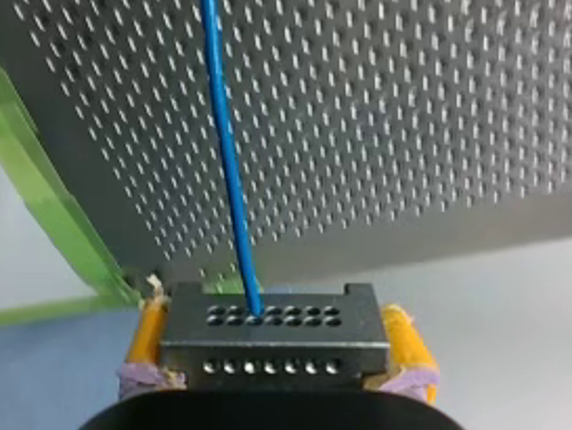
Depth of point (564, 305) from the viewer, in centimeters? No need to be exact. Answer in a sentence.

The depth is 84 centimetres.

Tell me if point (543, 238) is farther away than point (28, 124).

yes

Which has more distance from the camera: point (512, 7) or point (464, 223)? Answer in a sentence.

It would be point (464, 223).

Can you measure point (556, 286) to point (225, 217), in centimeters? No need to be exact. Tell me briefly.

Estimated: 50 centimetres.

